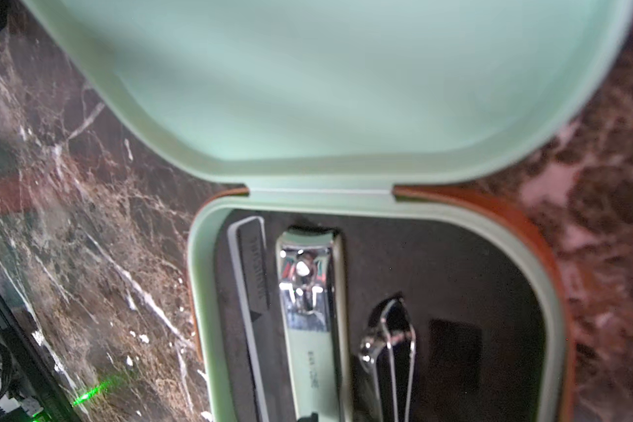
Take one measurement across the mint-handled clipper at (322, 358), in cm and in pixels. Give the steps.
Actual span: about 1.8 cm
Opposite edges: (288, 361), (347, 356)
Span in the image = sqrt((347 - 288)^2 + (361 - 356)^2) = 59 px
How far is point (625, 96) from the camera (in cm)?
6.2
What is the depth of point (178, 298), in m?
0.157
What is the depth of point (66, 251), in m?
0.212
